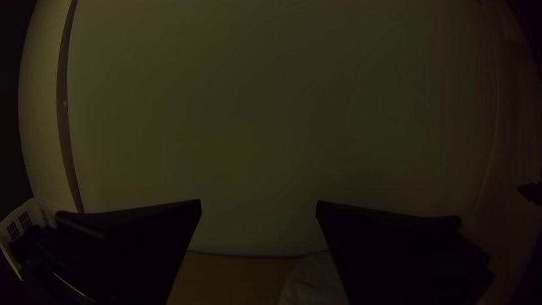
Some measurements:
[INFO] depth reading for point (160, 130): 394 mm.
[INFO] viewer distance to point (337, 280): 390 mm.
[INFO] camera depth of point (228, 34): 341 mm.
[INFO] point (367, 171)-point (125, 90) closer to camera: Point (125, 90).
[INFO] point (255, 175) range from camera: 433 mm.
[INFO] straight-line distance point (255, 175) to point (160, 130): 237 mm.
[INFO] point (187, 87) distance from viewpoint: 370 mm.
